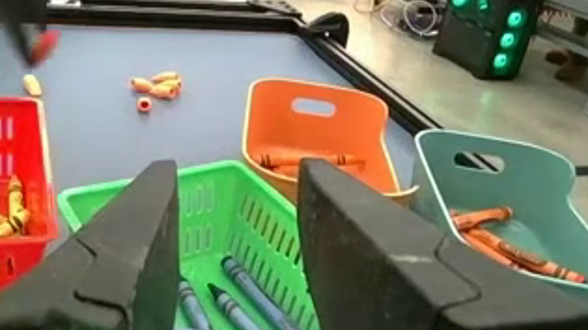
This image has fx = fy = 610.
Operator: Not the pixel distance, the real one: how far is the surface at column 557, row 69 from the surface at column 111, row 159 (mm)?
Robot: approx. 4303 mm
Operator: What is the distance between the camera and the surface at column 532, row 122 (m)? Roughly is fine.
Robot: approx. 3.40 m
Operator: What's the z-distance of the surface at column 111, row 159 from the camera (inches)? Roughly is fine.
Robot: approx. 17 in
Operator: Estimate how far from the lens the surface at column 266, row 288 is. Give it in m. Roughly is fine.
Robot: approx. 0.34 m
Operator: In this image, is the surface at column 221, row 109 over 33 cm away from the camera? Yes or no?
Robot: yes
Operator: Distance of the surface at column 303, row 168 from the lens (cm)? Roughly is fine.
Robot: approx. 10 cm
